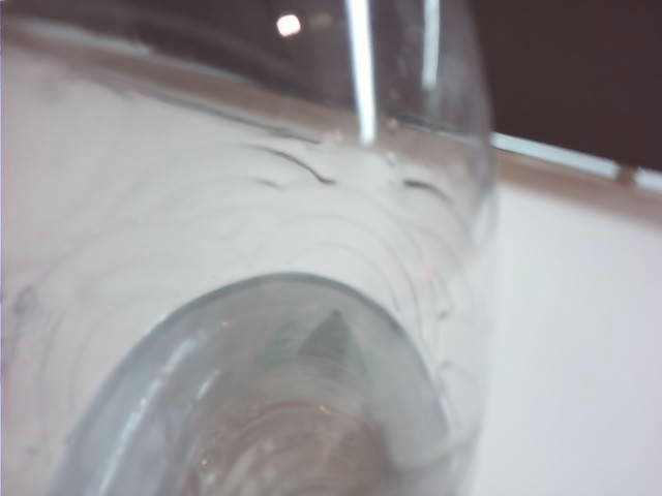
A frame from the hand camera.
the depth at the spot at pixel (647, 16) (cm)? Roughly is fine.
43 cm
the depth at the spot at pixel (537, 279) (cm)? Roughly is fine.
34 cm
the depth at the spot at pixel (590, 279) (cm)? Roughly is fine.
35 cm
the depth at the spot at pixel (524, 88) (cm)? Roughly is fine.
50 cm
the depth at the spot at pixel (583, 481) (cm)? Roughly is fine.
21 cm
